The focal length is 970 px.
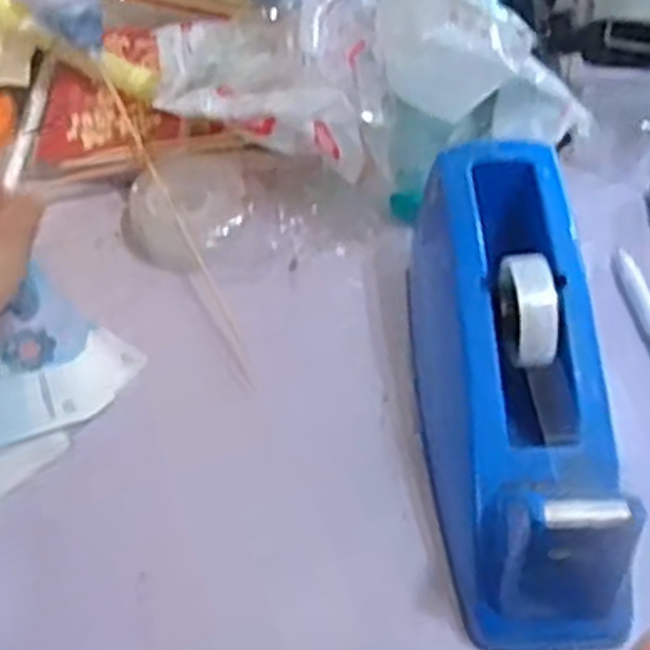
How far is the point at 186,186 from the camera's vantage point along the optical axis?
0.558 meters

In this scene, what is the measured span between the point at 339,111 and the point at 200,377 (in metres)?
0.159

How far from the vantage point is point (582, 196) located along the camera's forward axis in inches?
23.17

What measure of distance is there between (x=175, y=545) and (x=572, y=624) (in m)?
0.178

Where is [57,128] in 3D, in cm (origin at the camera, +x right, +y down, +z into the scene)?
(-16.7, -12.3, 59.2)

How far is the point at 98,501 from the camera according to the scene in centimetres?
47.3

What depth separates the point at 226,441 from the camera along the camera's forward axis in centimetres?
49.5

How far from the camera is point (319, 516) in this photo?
0.473m

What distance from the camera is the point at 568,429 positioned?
0.418m

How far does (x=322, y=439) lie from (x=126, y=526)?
10.5 cm

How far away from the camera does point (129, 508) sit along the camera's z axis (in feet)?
1.553

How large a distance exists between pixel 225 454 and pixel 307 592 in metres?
0.079

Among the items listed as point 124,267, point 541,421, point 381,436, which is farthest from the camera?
point 124,267

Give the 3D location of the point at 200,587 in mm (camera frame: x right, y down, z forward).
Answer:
(-58, 120, 455)

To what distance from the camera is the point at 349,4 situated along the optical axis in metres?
0.529

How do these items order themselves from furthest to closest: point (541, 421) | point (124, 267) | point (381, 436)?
1. point (124, 267)
2. point (381, 436)
3. point (541, 421)

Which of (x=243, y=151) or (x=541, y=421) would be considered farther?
(x=243, y=151)

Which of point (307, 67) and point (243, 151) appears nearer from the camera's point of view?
point (307, 67)

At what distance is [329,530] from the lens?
0.469 meters

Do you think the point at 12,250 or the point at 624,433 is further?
the point at 624,433

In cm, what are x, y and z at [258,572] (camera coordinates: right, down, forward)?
(-3.1, 11.3, 45.9)

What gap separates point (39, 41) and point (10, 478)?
27.9 centimetres

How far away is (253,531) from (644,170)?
0.325 metres
